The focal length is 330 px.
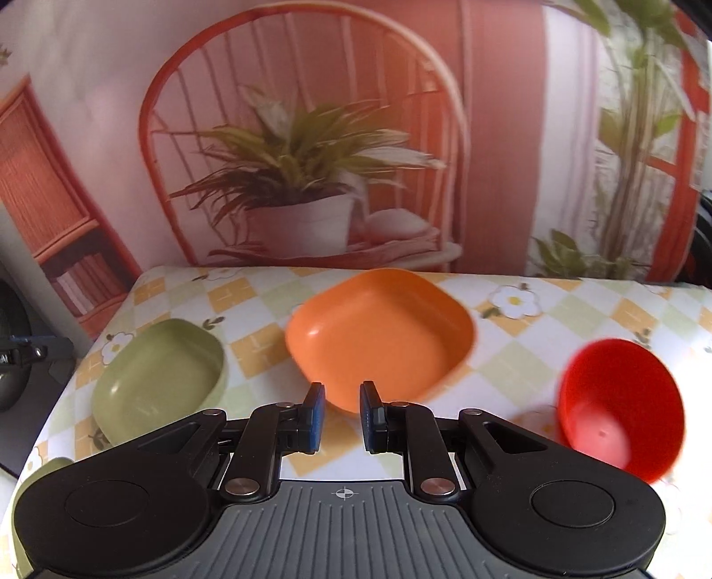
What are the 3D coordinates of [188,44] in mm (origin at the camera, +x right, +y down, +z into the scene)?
(-169, -293, 248)

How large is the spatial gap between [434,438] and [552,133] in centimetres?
43.9

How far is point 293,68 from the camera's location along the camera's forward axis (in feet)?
0.938

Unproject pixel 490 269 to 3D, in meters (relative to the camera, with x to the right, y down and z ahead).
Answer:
(0.234, -0.066, 0.486)

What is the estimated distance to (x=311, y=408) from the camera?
0.339 feet

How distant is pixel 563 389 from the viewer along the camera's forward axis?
7.14 inches

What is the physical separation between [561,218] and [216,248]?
532mm

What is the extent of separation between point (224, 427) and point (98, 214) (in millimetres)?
538

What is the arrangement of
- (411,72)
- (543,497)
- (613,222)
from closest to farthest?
(543,497), (411,72), (613,222)

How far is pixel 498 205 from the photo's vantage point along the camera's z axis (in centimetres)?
41.3

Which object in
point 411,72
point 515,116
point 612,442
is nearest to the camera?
point 612,442

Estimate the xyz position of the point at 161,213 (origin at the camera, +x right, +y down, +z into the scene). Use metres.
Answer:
(-0.268, -0.145, 0.429)

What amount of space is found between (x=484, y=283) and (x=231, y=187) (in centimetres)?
33.7

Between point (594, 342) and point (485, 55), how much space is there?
31.7 centimetres

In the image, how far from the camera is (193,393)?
294mm

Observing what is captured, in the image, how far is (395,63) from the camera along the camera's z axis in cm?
28.1

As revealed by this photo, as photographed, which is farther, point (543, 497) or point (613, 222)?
point (613, 222)

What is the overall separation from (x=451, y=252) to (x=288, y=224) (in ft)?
0.782

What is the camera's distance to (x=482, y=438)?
72 mm

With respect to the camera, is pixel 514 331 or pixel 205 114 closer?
pixel 514 331

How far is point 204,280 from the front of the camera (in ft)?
1.451

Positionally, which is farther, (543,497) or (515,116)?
(515,116)

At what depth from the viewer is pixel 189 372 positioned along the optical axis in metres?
0.310
